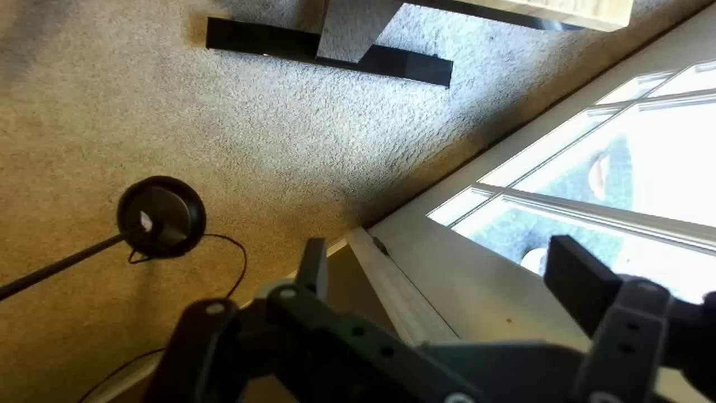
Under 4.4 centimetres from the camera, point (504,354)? no
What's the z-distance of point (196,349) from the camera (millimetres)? about 93 millimetres
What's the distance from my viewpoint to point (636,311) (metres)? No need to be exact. about 0.10 metres
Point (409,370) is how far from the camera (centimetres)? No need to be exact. about 8 centimetres
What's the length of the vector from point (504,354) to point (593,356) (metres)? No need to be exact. about 0.02 metres
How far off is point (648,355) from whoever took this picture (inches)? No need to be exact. about 3 inches
